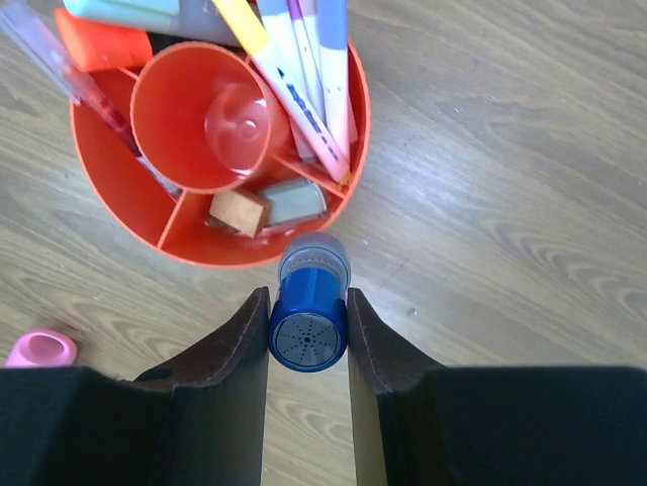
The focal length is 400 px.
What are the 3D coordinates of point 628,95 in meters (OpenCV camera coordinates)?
(0.209, -0.103, 0.271)

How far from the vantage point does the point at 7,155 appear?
11.65 inches

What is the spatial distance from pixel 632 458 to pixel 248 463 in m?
0.076

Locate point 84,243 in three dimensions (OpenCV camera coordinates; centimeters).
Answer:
(-19.1, -0.1, 31.0)

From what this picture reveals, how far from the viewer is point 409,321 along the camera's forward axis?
31.6 cm

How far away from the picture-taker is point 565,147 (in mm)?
281

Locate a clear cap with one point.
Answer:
(308, 328)

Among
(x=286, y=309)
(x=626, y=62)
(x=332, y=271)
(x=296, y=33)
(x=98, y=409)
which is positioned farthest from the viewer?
(x=626, y=62)

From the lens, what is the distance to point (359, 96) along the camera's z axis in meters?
0.202

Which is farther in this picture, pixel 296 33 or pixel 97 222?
pixel 97 222

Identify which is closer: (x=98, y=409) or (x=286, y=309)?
(x=98, y=409)

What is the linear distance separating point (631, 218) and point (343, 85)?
9.71 inches

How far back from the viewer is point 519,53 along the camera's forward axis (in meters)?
0.267

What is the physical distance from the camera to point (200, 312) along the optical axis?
0.320 meters

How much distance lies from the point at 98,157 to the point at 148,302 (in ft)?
0.484

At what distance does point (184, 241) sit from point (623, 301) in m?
0.327

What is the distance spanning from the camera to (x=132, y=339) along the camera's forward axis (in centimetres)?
32.8

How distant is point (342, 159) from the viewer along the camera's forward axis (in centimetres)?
22.0
